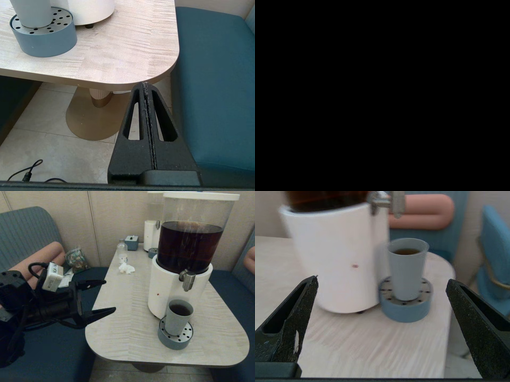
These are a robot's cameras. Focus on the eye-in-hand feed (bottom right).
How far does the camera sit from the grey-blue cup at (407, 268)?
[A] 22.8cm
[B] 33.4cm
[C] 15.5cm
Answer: B
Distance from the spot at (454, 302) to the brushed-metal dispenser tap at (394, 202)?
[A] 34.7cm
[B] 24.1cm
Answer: B
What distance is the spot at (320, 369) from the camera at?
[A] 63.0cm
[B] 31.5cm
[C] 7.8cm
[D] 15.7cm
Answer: B
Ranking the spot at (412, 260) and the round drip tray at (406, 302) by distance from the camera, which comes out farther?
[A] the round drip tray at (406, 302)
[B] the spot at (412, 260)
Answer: A
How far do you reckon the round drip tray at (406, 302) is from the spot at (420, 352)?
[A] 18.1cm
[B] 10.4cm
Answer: B
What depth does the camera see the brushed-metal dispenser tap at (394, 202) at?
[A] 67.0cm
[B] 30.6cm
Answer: B
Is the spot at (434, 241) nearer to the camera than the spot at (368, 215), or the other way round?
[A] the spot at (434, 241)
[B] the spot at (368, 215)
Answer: B
